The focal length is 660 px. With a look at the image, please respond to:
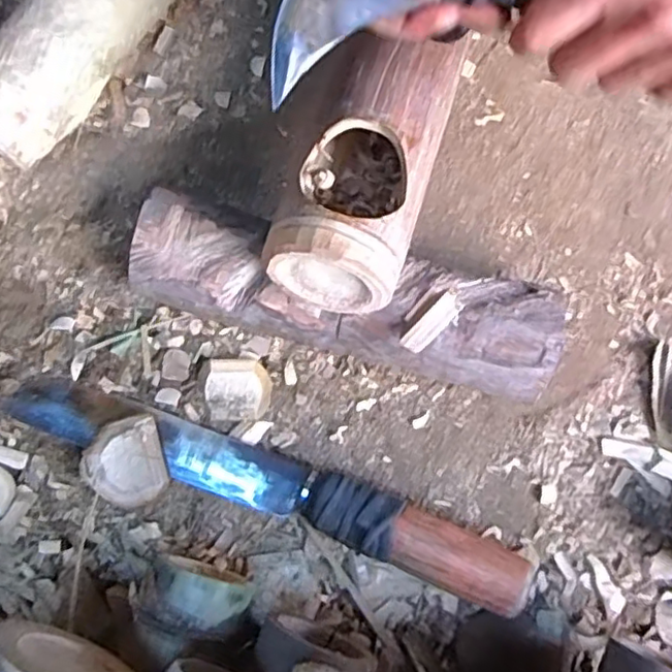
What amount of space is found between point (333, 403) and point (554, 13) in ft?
0.85

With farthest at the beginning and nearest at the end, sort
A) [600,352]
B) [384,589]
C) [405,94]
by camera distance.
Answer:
[600,352]
[384,589]
[405,94]

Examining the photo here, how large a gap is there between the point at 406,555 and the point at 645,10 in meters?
0.30

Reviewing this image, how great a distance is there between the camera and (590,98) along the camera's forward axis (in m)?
0.50

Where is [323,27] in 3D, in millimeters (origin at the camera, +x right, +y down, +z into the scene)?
(-6, -144, 309)

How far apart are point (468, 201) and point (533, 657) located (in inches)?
11.72

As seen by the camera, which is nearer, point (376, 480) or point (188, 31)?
point (376, 480)

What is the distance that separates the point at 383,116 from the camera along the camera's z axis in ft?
1.20

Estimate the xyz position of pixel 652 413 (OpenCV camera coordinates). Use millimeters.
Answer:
(206, 50, 449)

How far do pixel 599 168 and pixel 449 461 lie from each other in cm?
23.9

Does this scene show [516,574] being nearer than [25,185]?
Yes

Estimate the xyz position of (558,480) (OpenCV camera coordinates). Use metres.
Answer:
(0.142, 0.093, 0.438)

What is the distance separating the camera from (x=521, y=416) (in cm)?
44.5

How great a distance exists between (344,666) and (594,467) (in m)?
0.21

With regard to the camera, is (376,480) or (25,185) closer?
(376,480)

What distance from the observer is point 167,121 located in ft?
1.62

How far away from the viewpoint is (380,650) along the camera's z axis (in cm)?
39.9

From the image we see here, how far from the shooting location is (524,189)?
1.590ft

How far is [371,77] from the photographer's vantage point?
37.5 cm

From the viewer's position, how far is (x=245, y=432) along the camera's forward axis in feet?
1.43

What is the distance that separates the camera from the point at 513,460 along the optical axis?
43.9 centimetres

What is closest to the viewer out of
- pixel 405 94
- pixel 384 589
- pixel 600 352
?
pixel 405 94

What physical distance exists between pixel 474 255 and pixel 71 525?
321 millimetres
